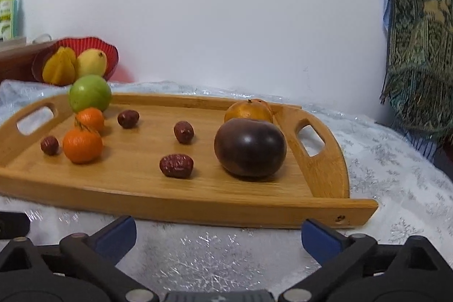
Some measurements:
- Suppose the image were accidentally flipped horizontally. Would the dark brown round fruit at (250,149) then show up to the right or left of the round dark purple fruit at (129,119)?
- Left.
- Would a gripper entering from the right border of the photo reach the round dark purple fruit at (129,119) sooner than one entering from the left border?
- No.
